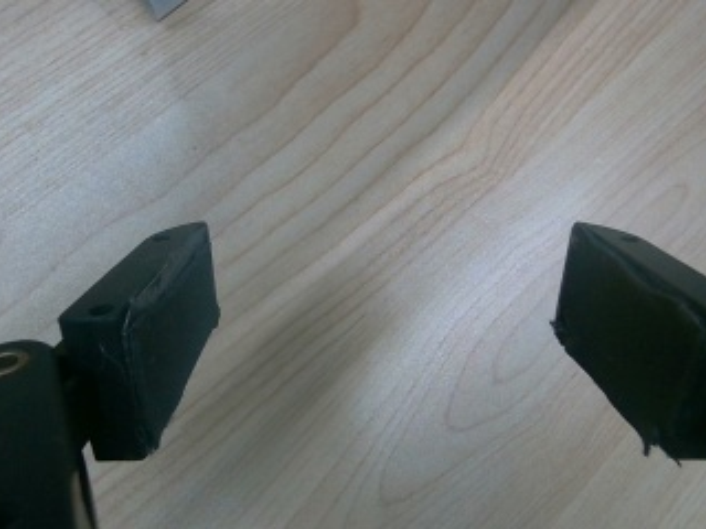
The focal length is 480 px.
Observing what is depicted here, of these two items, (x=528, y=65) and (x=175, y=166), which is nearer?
(x=175, y=166)

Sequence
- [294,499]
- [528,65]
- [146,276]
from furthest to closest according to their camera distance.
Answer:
[528,65], [294,499], [146,276]

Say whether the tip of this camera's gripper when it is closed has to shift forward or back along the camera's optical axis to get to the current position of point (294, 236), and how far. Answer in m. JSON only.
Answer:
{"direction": "forward", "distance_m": 0.039}

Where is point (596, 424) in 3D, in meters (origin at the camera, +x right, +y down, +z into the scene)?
(0.081, 0.053, 0.158)

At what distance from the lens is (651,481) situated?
160mm

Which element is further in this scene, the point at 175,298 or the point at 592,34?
the point at 592,34

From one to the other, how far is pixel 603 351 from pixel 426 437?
0.243ft

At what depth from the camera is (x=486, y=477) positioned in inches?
5.89

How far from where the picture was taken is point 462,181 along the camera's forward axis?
15.9cm

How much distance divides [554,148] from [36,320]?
0.17 meters

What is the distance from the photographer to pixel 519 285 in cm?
15.9

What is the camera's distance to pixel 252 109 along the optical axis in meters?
0.15

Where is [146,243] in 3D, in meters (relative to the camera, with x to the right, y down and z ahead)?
(-0.038, -0.004, 0.089)

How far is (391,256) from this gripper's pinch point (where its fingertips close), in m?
0.04

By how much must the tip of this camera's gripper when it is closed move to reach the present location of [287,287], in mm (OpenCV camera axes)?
(-25, 12, 37)

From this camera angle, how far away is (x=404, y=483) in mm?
145

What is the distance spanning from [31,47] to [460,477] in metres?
0.18

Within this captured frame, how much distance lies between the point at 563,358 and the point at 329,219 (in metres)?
0.09

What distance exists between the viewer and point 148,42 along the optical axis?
14.5 cm

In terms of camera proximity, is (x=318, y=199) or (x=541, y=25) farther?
(x=541, y=25)

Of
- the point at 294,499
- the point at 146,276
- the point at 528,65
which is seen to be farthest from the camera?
the point at 528,65

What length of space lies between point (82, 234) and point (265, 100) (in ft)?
0.22

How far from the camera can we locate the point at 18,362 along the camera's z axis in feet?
0.22

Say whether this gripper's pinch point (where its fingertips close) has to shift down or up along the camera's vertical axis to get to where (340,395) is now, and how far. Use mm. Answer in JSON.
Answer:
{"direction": "down", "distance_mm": 44}

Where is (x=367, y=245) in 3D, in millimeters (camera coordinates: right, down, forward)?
(4, -6, 151)

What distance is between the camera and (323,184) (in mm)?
150

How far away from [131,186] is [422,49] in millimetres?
104
